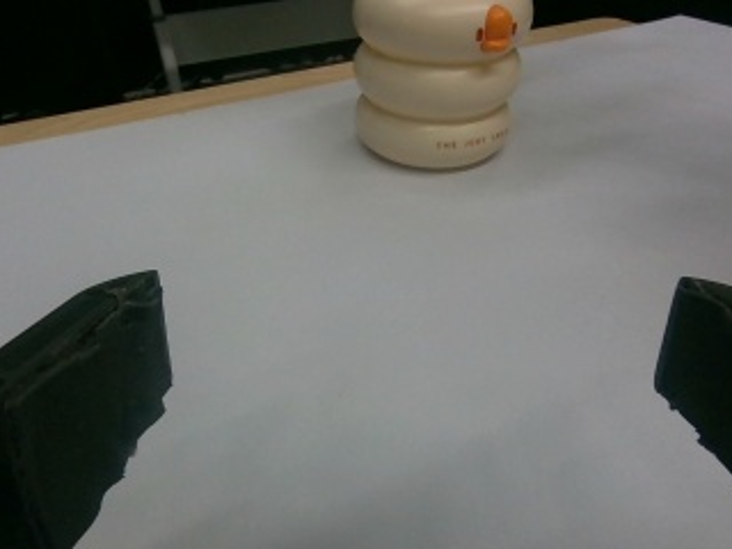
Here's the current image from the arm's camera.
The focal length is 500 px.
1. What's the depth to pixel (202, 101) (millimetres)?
449 millimetres
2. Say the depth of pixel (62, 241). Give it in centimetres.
25.9 centimetres
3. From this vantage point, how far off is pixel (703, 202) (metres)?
0.286 metres
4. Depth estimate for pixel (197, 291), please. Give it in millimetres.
229 millimetres
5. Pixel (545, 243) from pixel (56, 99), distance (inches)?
71.3 inches
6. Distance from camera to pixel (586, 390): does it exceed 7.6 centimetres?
yep
